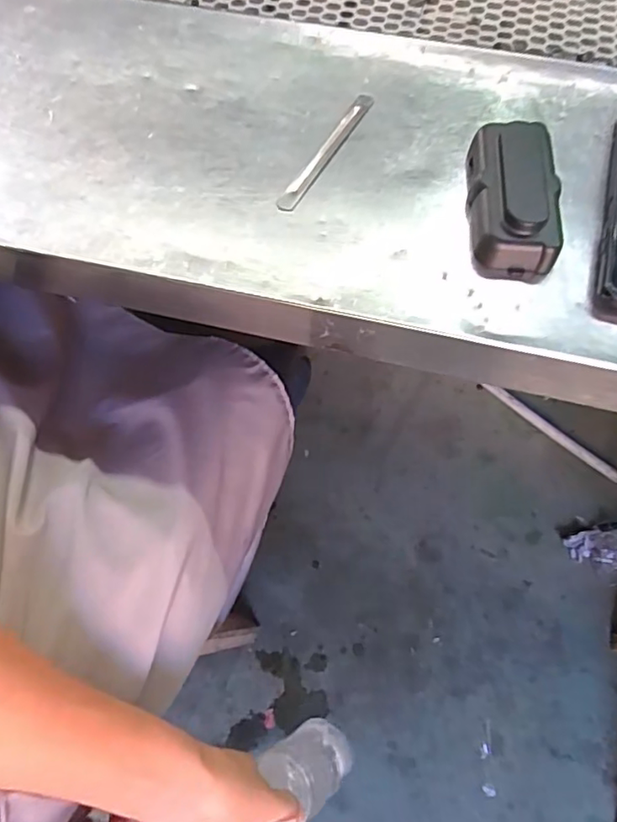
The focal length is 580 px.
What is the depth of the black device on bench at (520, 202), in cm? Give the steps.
Edges: (514, 121), (520, 281)
Real size across the line of sight ≈ 9.8 cm
Size in the image = √((520 − 514)² + (281 − 121)²) = 160 px
Depth = focal length × real size ÷ size in the image = 580 × 9.8 ÷ 160 = 35.5 cm
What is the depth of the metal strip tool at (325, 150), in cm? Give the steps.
Edges: (370, 95), (281, 211)
Real size across the line of sight ≈ 10.0 cm
Size in the image = √((370 − 281)² + (211 − 95)²) = 146 px
Depth = focal length × real size ÷ size in the image = 580 × 10.0 ÷ 146 = 39.7 cm
